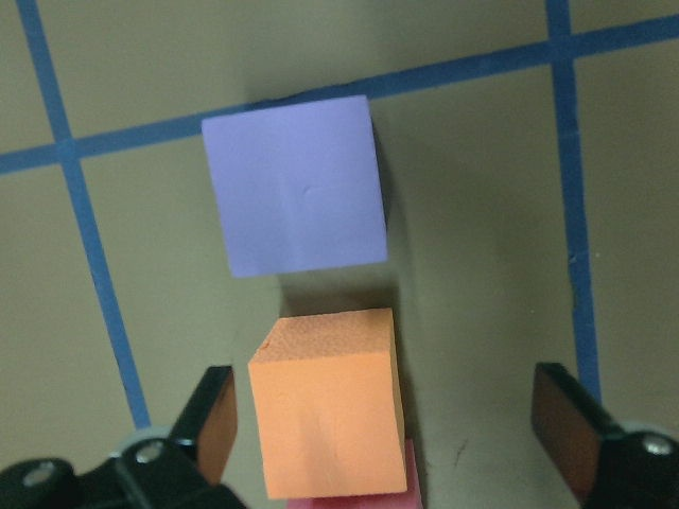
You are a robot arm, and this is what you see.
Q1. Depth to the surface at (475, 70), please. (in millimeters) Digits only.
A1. 223

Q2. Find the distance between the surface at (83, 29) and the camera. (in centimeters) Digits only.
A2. 23.4

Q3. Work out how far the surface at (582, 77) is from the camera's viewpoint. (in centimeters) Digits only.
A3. 22.0

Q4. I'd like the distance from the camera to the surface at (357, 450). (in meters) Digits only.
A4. 0.205

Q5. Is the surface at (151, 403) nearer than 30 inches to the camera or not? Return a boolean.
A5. true

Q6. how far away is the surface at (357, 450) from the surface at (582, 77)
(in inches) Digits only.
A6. 7.5

